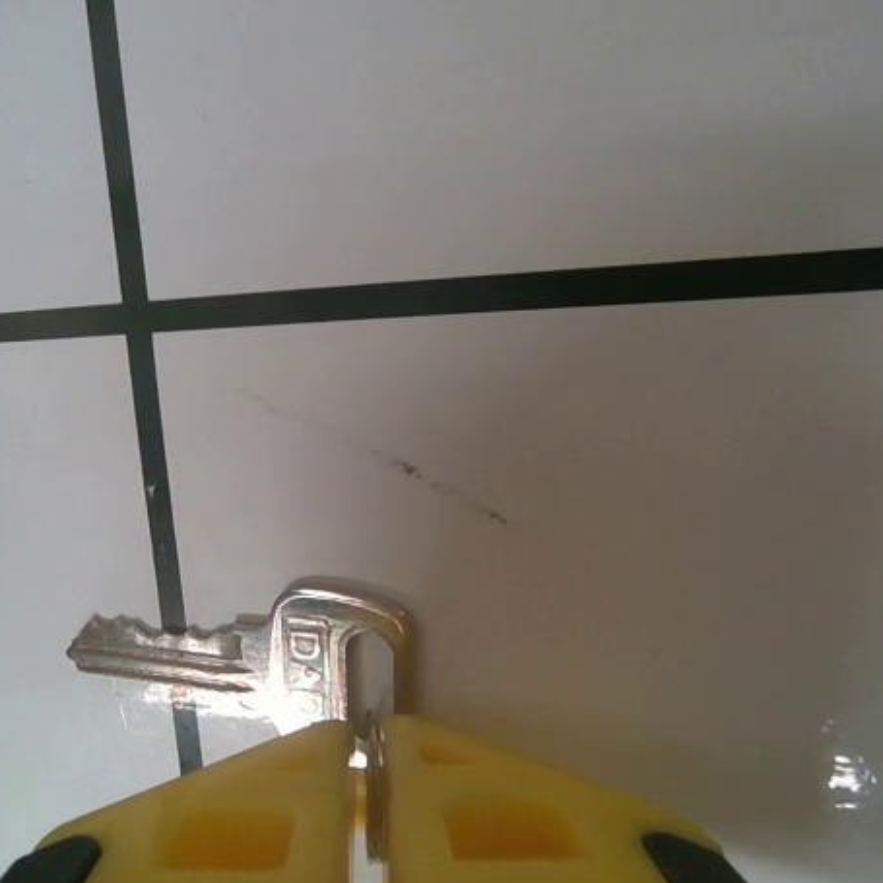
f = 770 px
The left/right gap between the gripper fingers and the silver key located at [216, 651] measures 2.1 cm to the left.
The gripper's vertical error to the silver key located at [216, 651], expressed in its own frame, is 0.2 cm up.
